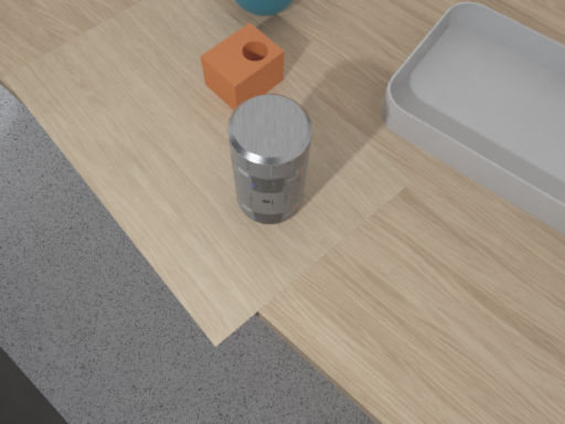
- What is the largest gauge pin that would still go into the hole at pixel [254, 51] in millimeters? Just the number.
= 27
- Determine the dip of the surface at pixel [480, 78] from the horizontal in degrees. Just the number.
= 0
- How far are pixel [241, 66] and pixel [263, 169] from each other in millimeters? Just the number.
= 171
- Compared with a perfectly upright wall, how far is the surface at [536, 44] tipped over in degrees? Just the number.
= 0
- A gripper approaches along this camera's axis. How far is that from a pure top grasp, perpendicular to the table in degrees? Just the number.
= 25
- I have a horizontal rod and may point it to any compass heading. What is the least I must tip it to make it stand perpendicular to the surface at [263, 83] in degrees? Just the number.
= 0
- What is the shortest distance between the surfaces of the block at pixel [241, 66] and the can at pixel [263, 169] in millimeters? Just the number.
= 72
